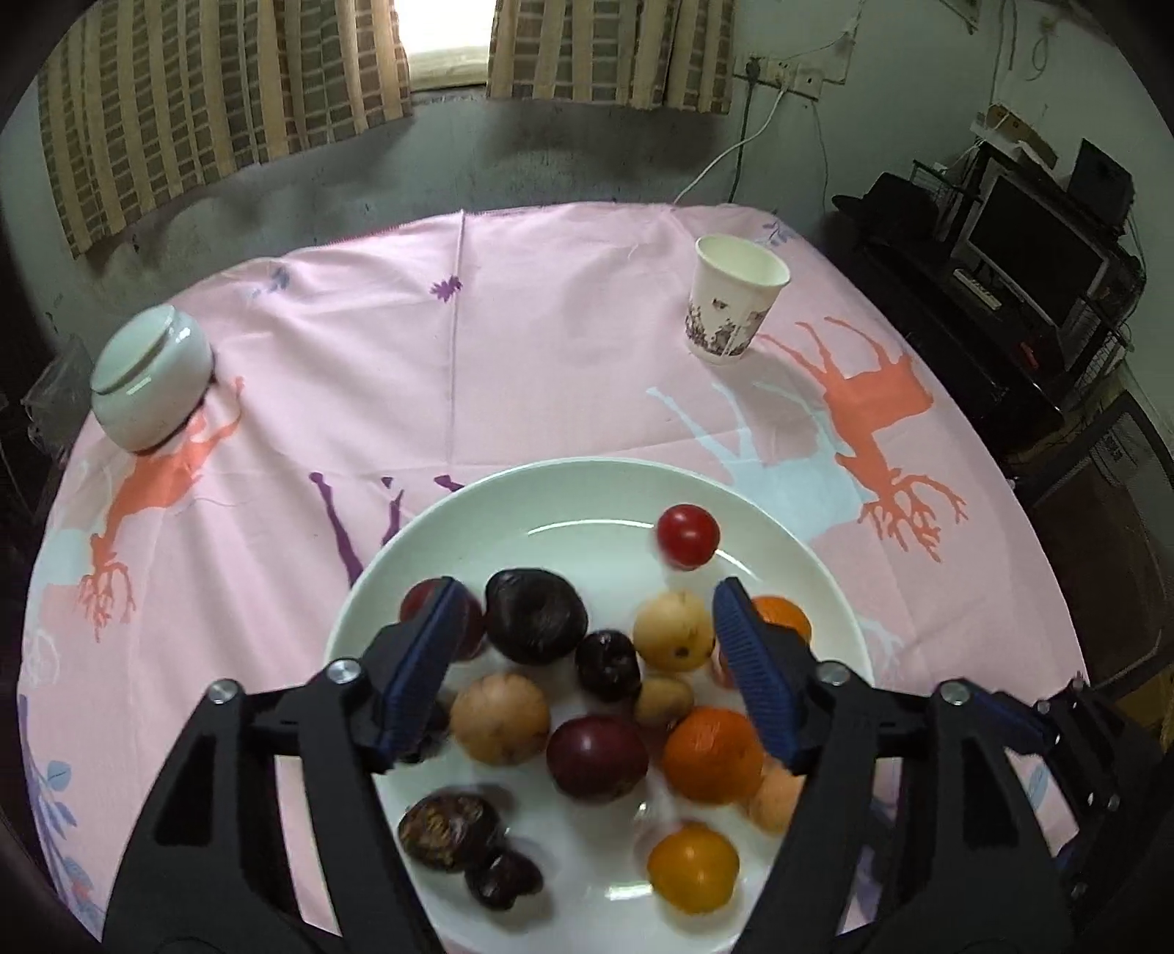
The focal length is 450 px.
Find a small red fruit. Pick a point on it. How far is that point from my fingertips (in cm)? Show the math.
Where the fingertips would meet: pixel (585, 583), depth ≈ 13.1 cm
Small red fruit: pixel (686, 535), depth ≈ 20.8 cm
Forward = object depth - fingertip depth = 20.8 - 13.1 = 7.7 cm
Right of the fingertips ≈ 4.7 cm
Down from the fingertips ≈ -0.2 cm
Total distance = √(forward² + right² + down²) = √(7.7² + 4.7² + (-0.2)²) = 9.0 cm
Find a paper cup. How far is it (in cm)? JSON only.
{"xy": [734, 301], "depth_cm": 28.4}
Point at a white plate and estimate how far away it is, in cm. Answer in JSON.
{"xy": [412, 557], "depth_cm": 20.0}
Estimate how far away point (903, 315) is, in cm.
82.3
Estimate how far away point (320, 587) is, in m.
0.213
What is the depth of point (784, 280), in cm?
27.9
